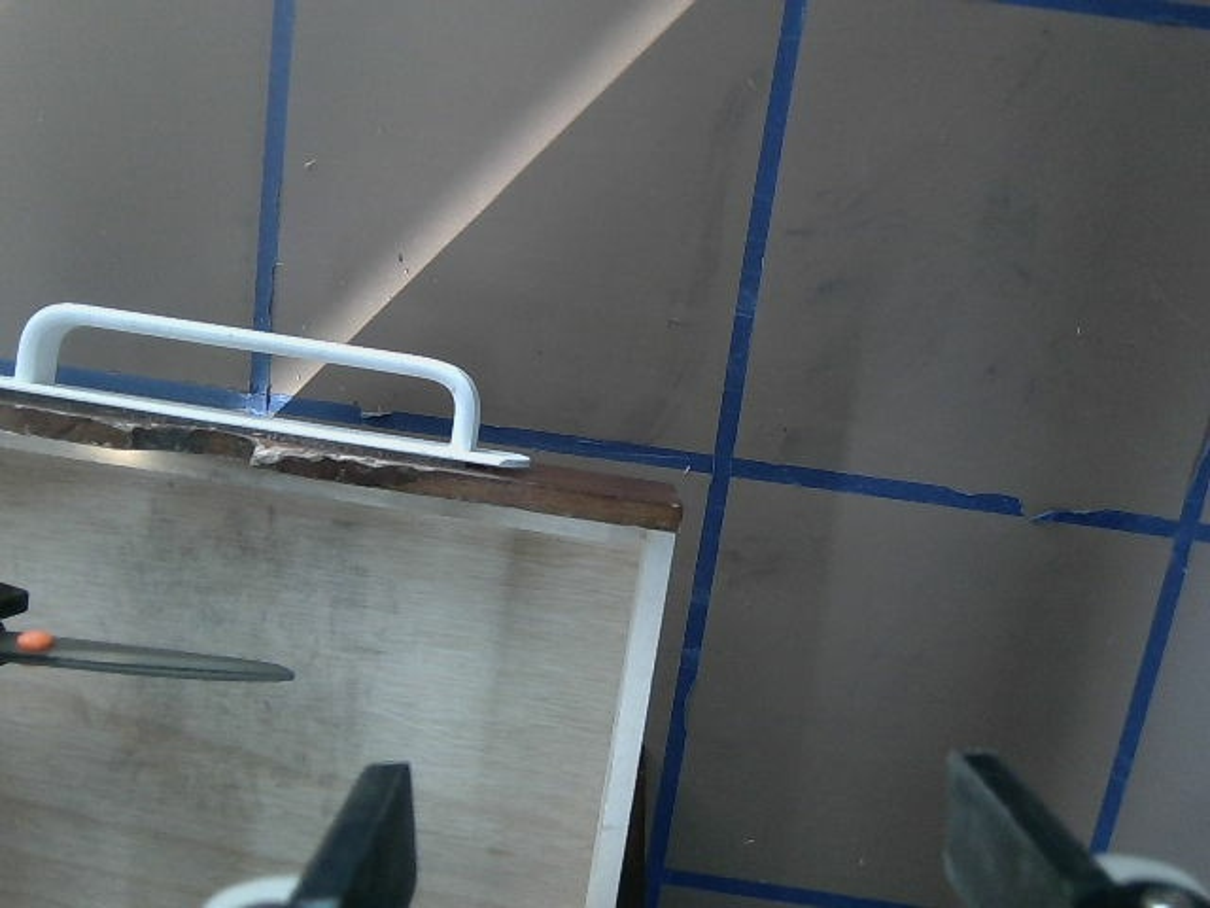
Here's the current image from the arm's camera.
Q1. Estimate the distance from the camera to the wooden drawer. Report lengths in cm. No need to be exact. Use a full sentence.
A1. The wooden drawer has a depth from the camera of 35cm.

